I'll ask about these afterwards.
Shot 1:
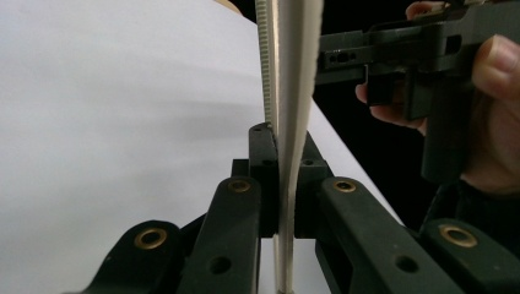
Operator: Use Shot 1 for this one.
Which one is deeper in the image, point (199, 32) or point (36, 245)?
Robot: point (199, 32)
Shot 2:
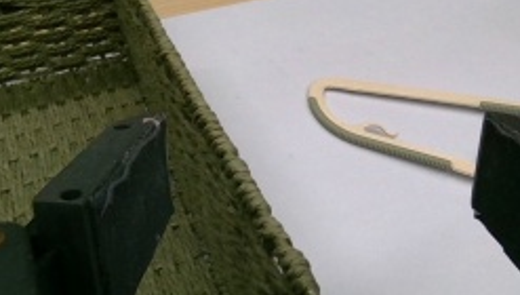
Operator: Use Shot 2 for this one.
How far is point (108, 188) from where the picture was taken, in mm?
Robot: 78
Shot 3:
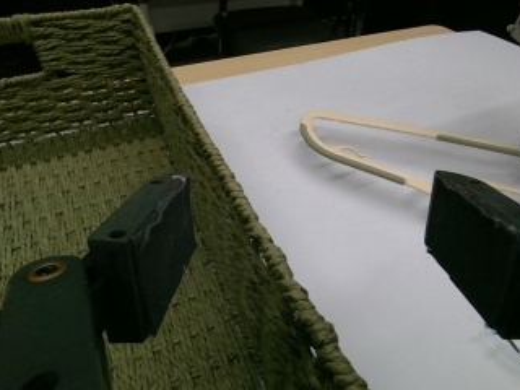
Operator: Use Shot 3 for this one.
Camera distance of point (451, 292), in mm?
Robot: 242
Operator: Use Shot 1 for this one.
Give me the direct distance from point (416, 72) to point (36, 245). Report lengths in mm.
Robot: 225
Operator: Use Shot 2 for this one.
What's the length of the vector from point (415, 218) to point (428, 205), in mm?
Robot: 15
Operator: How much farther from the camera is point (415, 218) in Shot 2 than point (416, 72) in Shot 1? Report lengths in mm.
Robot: 112
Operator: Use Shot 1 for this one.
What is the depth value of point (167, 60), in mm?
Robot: 273
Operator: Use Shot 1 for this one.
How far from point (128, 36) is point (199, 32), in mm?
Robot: 125
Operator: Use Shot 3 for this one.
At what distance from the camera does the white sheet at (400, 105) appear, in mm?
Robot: 433
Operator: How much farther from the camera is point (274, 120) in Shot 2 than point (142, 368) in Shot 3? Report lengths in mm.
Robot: 131
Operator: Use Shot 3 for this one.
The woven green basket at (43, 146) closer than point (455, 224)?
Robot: nope
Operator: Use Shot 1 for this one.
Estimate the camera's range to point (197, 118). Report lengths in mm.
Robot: 255
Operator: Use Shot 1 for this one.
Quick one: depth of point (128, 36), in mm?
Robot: 252
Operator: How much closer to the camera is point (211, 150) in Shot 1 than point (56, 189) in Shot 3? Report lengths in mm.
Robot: 80
